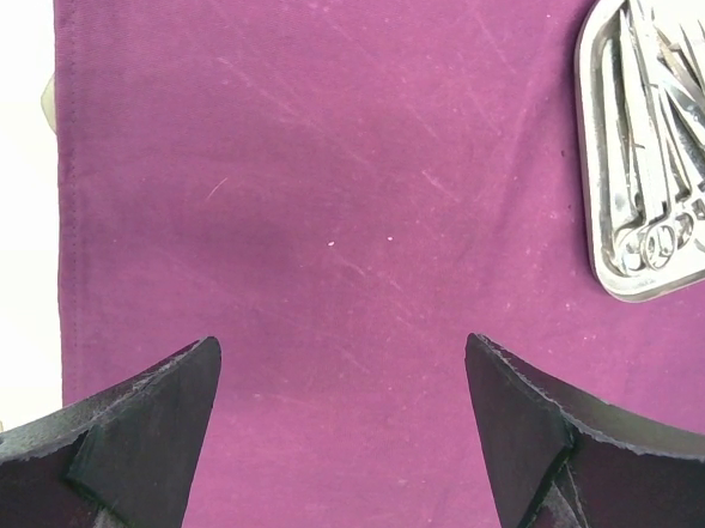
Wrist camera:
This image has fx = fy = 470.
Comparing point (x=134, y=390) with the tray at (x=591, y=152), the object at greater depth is the tray at (x=591, y=152).
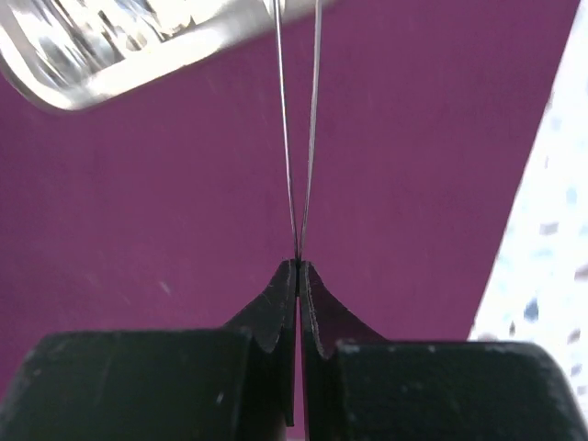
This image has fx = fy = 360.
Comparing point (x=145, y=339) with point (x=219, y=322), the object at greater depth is point (x=219, y=322).
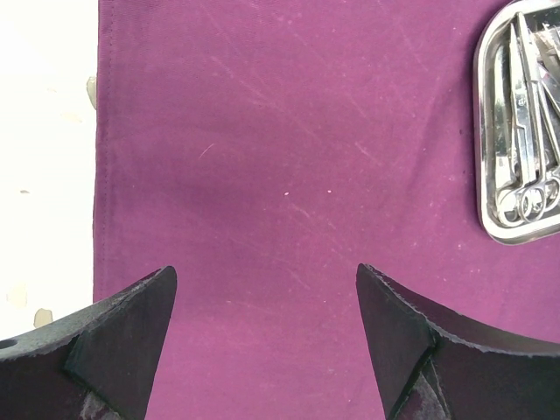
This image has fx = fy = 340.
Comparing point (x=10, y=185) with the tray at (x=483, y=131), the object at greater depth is the tray at (x=483, y=131).
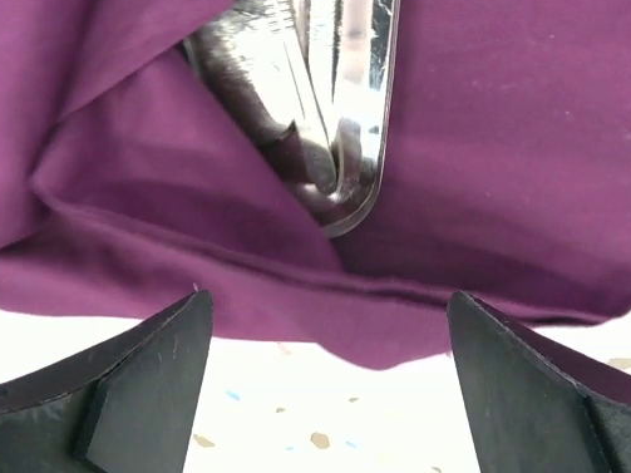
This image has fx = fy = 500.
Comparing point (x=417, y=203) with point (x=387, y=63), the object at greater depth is point (x=417, y=203).
